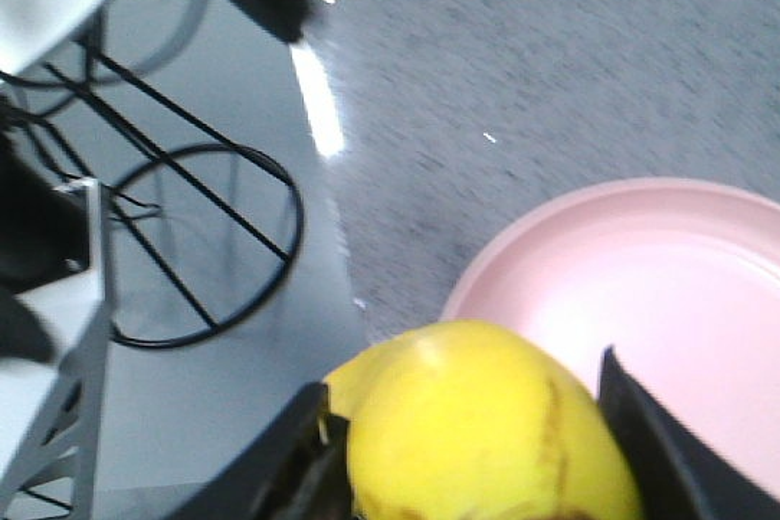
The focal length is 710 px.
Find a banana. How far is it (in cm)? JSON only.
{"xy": [497, 493], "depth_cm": 8.3}
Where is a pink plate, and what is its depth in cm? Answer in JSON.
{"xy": [746, 319], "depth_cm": 32.0}
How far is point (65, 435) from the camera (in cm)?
54.3
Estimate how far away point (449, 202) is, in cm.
37.9
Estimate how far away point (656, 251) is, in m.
0.342
